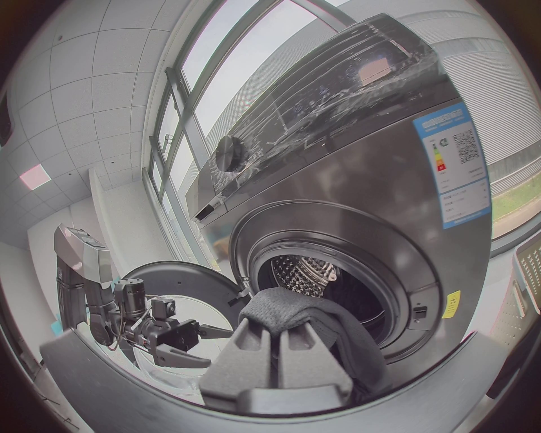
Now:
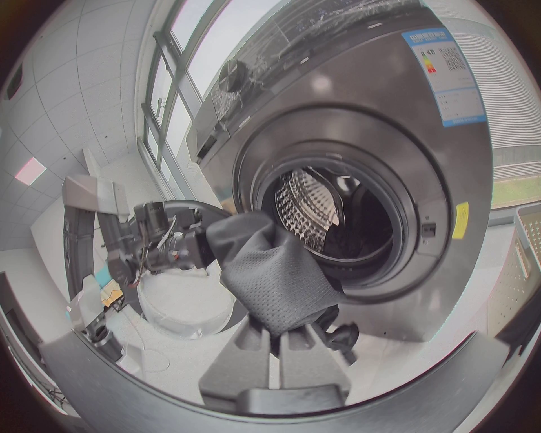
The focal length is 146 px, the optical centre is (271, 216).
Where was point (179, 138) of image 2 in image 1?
[181, 175]
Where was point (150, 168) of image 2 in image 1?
[151, 199]
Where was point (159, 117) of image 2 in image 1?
[165, 153]
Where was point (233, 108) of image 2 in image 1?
[230, 185]
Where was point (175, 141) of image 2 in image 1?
[178, 177]
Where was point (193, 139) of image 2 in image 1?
[194, 198]
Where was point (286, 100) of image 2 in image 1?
[281, 192]
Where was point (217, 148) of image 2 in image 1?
[215, 217]
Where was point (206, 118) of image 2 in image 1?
[204, 187]
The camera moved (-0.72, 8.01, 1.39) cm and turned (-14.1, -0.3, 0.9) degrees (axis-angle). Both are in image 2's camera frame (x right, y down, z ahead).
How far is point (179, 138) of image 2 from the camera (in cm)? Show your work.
In image 1: (181, 175)
Lens distortion: too large to triangulate
Depth by eye ≈ 175.5 cm
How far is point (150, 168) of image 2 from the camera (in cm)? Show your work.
In image 1: (151, 199)
Lens distortion: too large to triangulate
Depth by eye ≈ 290.9 cm
